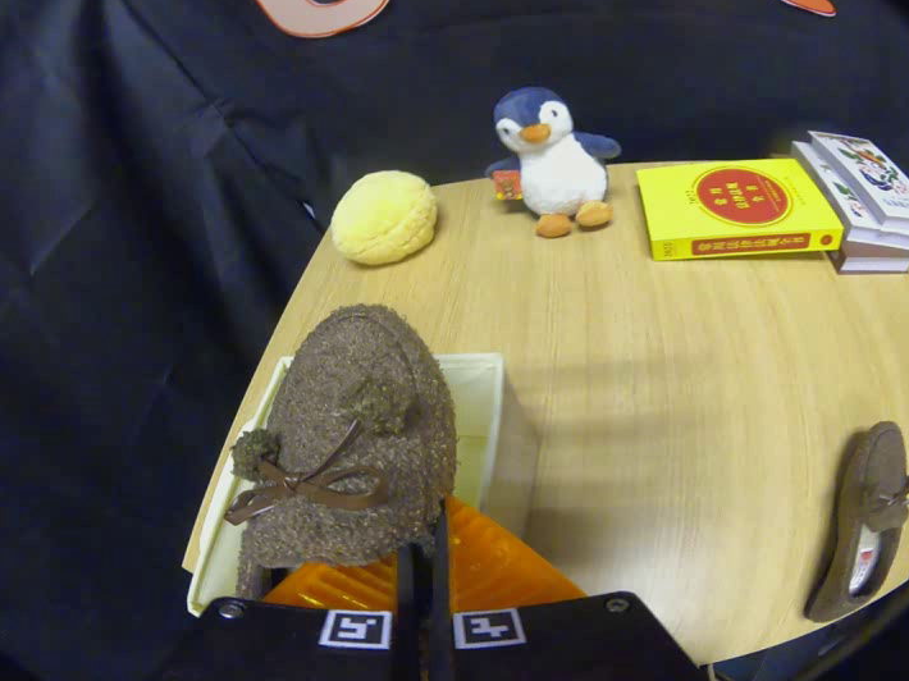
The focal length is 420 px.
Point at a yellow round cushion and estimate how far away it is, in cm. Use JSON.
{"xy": [383, 224], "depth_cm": 55.8}
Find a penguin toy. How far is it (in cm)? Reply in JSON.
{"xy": [558, 154], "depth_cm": 47.6}
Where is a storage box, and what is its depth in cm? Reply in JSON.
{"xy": [496, 435], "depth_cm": 23.1}
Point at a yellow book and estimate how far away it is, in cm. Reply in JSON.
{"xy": [730, 208], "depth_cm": 39.8}
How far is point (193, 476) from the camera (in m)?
0.77
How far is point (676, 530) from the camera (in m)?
0.27
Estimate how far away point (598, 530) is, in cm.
30.1
